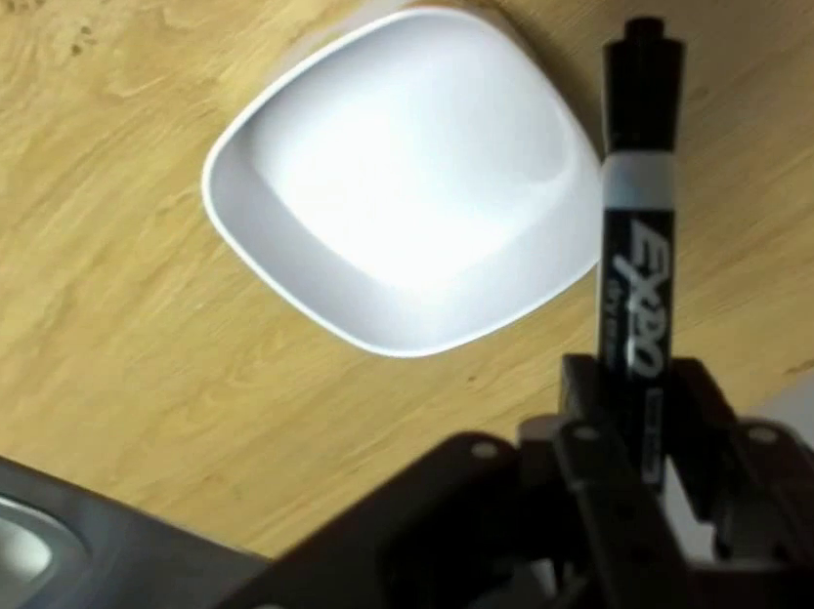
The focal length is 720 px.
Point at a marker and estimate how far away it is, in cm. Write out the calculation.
Pixel: (642, 56)
Endpoints: (602, 251), (673, 254)
Apparent size = √((673 - 602)² + (254 - 251)²) = 71 px
Real size ≈ 1.6 cm
Distance = focal length · real size / apparent size = 720 · 1.6 / 71 = 16.2 cm
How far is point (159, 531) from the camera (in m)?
0.616
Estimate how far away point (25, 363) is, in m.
0.467
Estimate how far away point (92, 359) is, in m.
0.470
